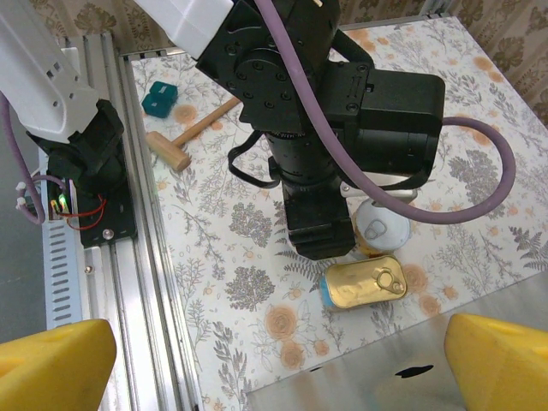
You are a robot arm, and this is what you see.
Q1. From where the camera stands, is the spot at pixel 373,74 or the spot at pixel 529,49 closer?
A1. spot at pixel 373,74

Q2. Could you tell me how far apart the spot at pixel 420,366 and the spot at pixel 48,199 really are in centimetres? Digits only.
A2. 54.7

Q3. So how far is the spot at pixel 373,74 from the spot at pixel 419,291 in centimetres? Digits only.
A3. 34.5

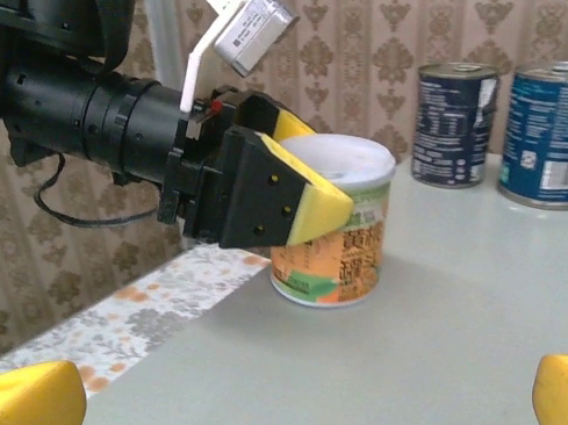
Q4. From where the camera stands, is the spot at pixel 91,189 or the spot at pixel 544,142 closer?
A4. spot at pixel 544,142

Q5. Could you tell me how far apart the spot at pixel 544,142 and the spot at pixel 347,210 really are in centimetres? Digits only.
A5. 22.1

Q6. So how far is the spot at pixel 313,390 from the spot at pixel 4,350 in centimetres? Digits only.
A6. 83.4

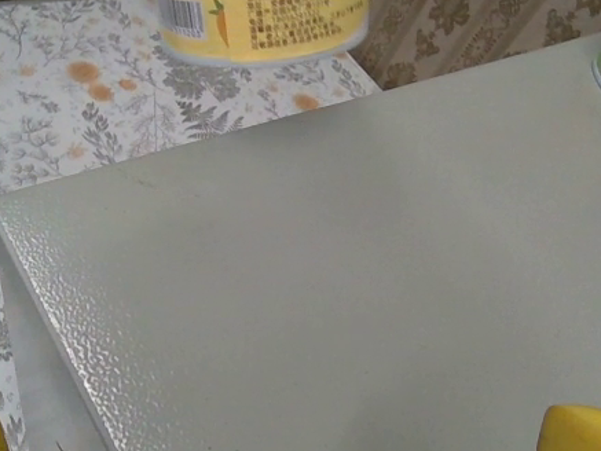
Q7. From where the camera stands, is the spot at pixel 308,414 or the spot at pixel 513,322 closer?
A7. spot at pixel 308,414

Q8. Could you tell me how far apart the spot at pixel 308,414 and the spot at pixel 446,288 really are in centimetres? Digits only.
A8. 6.9

Q9. So how far is the spot at pixel 451,197 from the spot at pixel 378,347 in centimetres? Digits only.
A9. 7.7

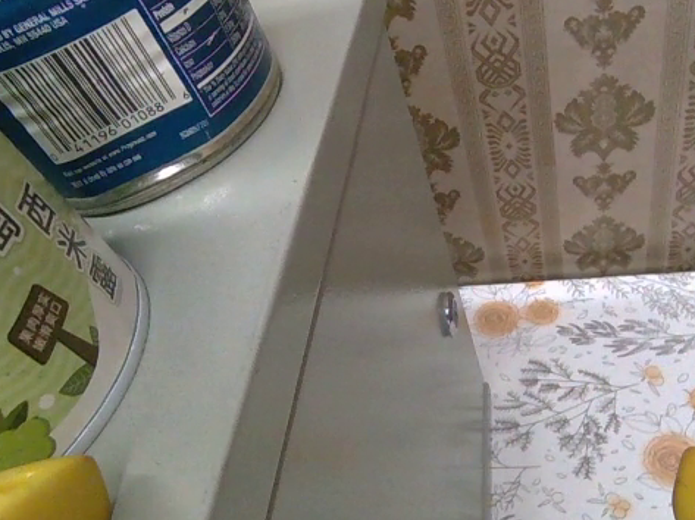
Q10. From where the camera stands, is the spot at pixel 375,401 or the spot at pixel 575,278 closer?
A10. spot at pixel 375,401

Q11. Could you tell me how far apart the spot at pixel 80,33 and the spot at pixel 28,297 really are in centimetres? Digits only.
A11. 6.2

Q12. So how far is the spot at pixel 222,341 from the spot at pixel 375,401 in centimetres? Digits only.
A12. 7.2

